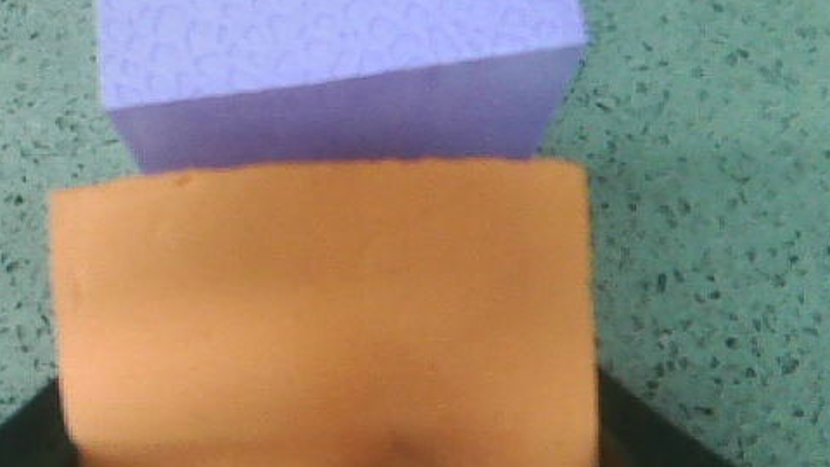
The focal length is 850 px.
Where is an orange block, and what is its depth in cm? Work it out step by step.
Position in the image: (329, 362)
Edges: (66, 415), (595, 400)
Size in the image = sqrt((595 - 66)^2 + (415 - 400)^2) = 529 px
Real size: about 5.4 cm
Depth = focal length * real size / size in the image = 850 * 5.4 / 529 = 8.7 cm
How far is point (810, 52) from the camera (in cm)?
16.9
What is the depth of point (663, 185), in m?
0.160
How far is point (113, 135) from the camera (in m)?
0.168
